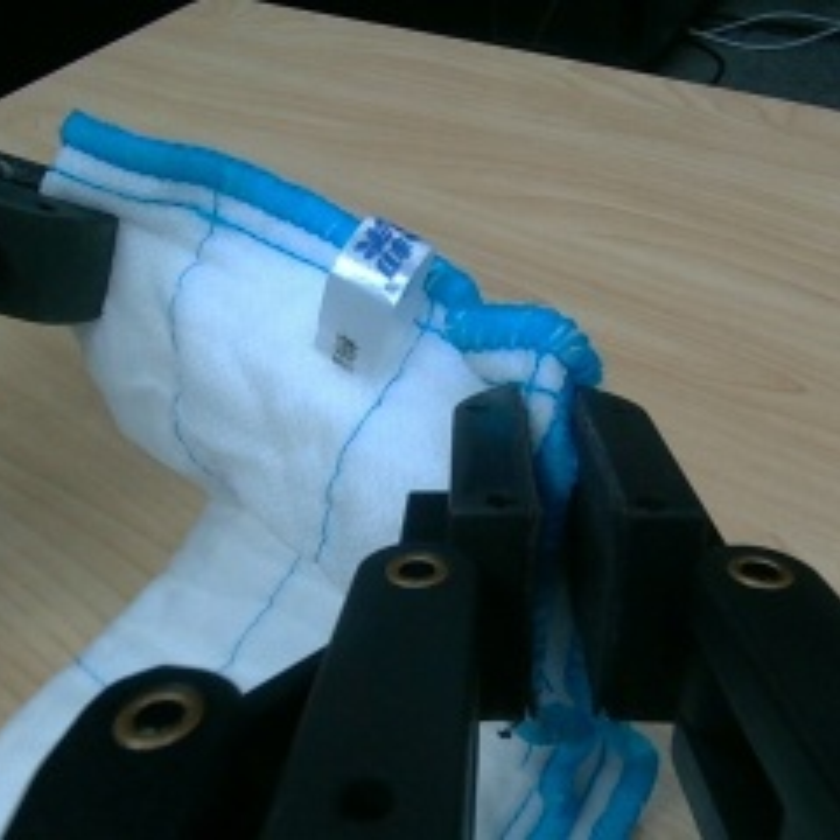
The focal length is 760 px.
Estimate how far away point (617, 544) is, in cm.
7.2
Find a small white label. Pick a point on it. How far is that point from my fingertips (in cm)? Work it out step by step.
Where the fingertips would meet: at (528, 463), depth ≈ 11.2 cm
Small white label: at (372, 295), depth ≈ 9.9 cm
Ahead = object depth - fingertip depth = 9.9 - 11.2 = -1.3 cm
Right of the fingertips ≈ -2.1 cm
Down from the fingertips ≈ -2.3 cm
Total distance = √(ahead² + right² + down²) = √((-1.3)² + (-2.1)² + (-2.3)²) = 3.4 cm
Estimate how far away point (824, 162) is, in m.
0.338
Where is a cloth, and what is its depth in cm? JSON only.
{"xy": [306, 439], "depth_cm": 13.3}
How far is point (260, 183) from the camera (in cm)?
13.1
